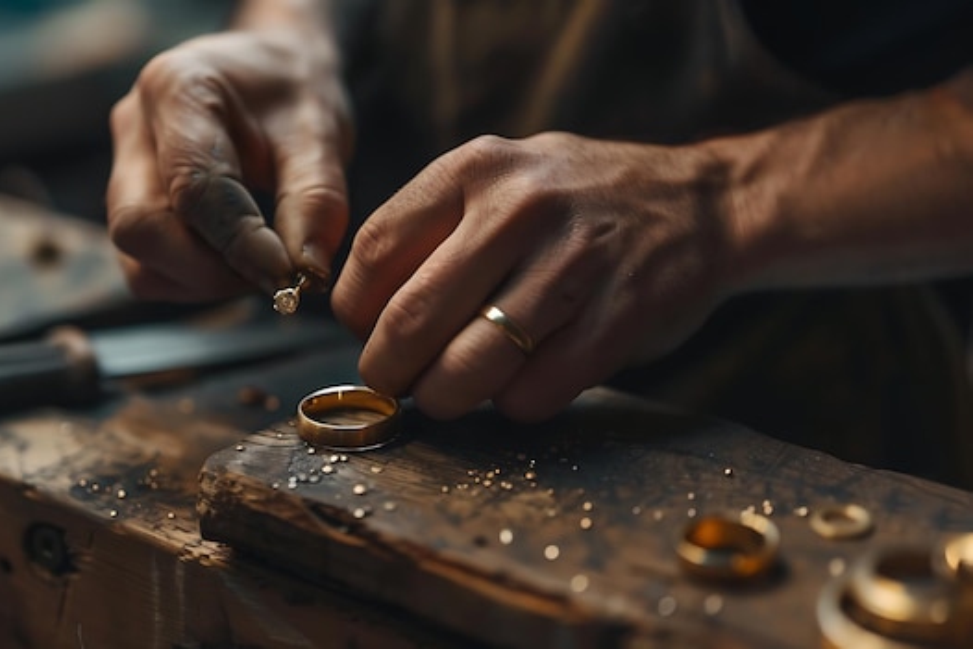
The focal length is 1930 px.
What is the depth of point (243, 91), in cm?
49.8
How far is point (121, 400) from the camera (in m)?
0.519
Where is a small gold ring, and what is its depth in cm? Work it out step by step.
Location: (348, 418)
Edges: (298, 416), (396, 418)
Size in pixels = √((396 − 298)² + (418 − 416)²) = 98 px
Real size ≈ 2.2 cm
Distance from the camera = focal length × real size / size in pixels = 1930 × 2.2 / 98 = 43.3 cm
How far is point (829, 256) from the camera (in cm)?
44.9
